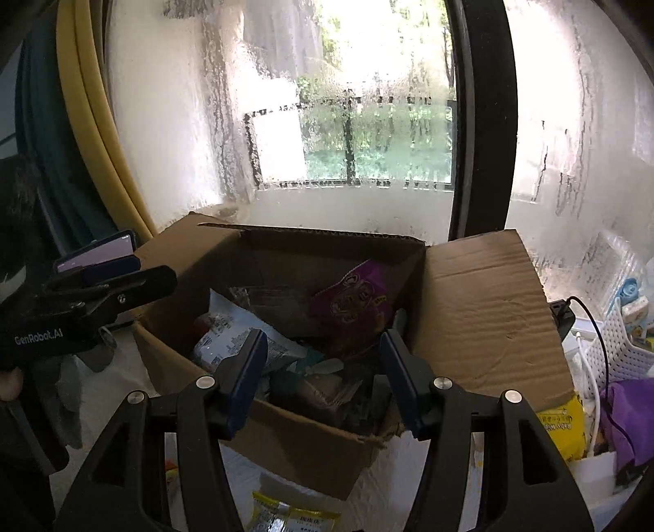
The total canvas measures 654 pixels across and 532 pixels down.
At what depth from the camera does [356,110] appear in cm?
31.3

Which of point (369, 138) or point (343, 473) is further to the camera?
point (369, 138)

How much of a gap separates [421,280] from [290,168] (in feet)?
0.904

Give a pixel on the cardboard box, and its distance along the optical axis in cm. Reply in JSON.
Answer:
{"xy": [482, 310], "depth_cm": 16.7}

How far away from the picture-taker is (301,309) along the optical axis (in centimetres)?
31.3

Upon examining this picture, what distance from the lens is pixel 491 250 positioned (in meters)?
0.218

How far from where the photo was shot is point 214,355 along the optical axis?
194 mm

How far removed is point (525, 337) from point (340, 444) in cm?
14.1

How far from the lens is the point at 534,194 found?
26.6cm

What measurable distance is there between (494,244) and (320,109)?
30.0 centimetres

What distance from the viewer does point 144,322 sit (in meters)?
0.225

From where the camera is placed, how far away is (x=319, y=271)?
36.7 centimetres

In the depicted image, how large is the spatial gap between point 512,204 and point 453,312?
240mm

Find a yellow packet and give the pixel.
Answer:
(294, 517)

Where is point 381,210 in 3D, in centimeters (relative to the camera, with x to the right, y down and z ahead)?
(9.2, -9.3, 39.9)

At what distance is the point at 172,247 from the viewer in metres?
0.318

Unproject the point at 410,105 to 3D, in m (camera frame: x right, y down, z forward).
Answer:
(0.120, -0.229, 0.288)

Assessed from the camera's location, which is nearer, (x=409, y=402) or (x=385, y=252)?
(x=409, y=402)

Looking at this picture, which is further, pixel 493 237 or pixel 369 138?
pixel 369 138
